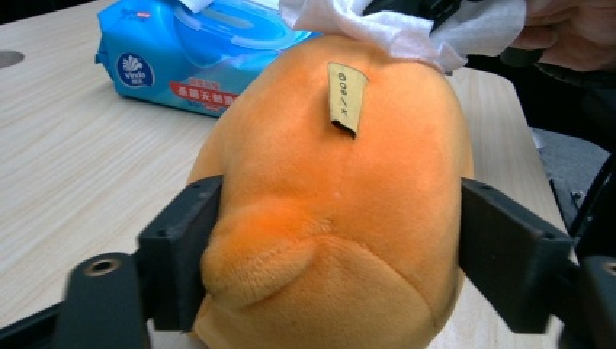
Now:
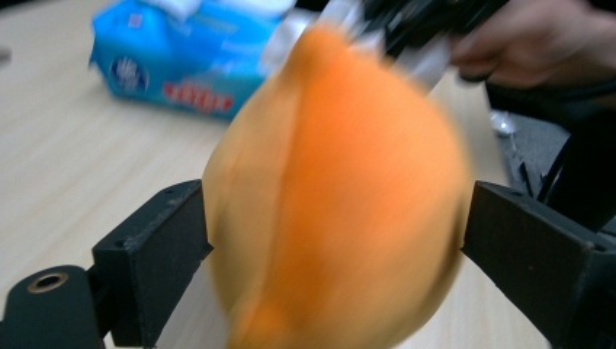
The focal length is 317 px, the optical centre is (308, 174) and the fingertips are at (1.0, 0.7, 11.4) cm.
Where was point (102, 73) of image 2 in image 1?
[108, 67]
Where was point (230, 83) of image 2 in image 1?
[239, 78]
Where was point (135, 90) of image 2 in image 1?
[141, 87]
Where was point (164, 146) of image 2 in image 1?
[169, 145]
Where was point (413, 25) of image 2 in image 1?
out of view
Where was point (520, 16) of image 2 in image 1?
out of view
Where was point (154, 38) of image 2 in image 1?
[162, 31]
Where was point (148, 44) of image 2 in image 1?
[156, 37]
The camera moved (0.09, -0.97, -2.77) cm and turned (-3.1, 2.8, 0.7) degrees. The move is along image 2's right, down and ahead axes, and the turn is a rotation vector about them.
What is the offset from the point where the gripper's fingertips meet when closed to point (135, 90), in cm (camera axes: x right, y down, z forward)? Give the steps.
In image 1: (141, 87)
Lens distortion: small
Without the rotation = (141, 87) rotated by (3.1, -2.8, -0.7) degrees = (116, 68)
Parallax in y = 68 - 90 = -22 px
Pixels from centre = 68 - 174 = -106 px
Depth = (focal length × move down - pixels from centre × move ahead) / parallax = (317 × (-0.97) - (-106) × (-2.77)) / (-22) = (-307.49 - 293.62) / (-22) = -601.11 / (-22) = 27.3 cm
Right of the camera = (x - centre x) × depth / focal length = (135 - 308) × 27.3 / 317 = -14.9 cm
Down from the camera = (y - centre y) × depth / focal length = (90 - 174) × 27.3 / 317 = -7.2 cm
Offset = (right, down, depth) - fingertips = (-14.9, -7.2, 27.3) - (1.0, 0.7, 11.4) = (-15.9, -7.9, 15.9) cm
Between the fingers? no
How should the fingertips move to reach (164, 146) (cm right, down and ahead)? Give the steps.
In image 1: (169, 145)
Lens distortion: small
Without the rotation = (169, 145) rotated by (3.1, -2.8, -0.7) degrees = (149, 129)
Parallax in y = 129 - 146 = -17 px
Pixels from centre = 129 - 174 = -45 px
Depth = (focal length × move down - pixels from centre × move ahead) / parallax = (317 × (-0.97) - (-45) × (-2.77)) / (-17) = (-307.49 - 124.65) / (-17) = -432.14 / (-17) = 25.4 cm
Right of the camera = (x - centre x) × depth / focal length = (164 - 308) × 25.4 / 317 = -11.5 cm
Down from the camera = (y - centre y) × depth / focal length = (146 - 174) × 25.4 / 317 = -2.2 cm
Offset = (right, down, depth) - fingertips = (-11.5, -2.2, 25.4) - (1.0, 0.7, 11.4) = (-12.5, -2.9, 14.0) cm
Between the fingers? no
